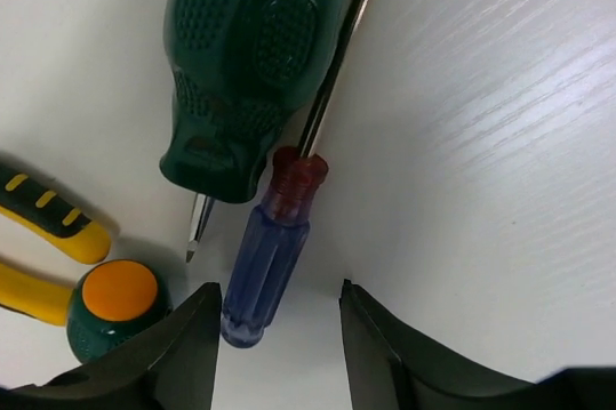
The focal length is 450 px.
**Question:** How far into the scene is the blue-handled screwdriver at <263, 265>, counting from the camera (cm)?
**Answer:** Approx. 13.1 cm.

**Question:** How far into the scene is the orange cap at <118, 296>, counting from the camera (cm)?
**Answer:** Approx. 13.5 cm.

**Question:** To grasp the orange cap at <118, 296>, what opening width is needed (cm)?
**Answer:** Approx. 2.2 cm.

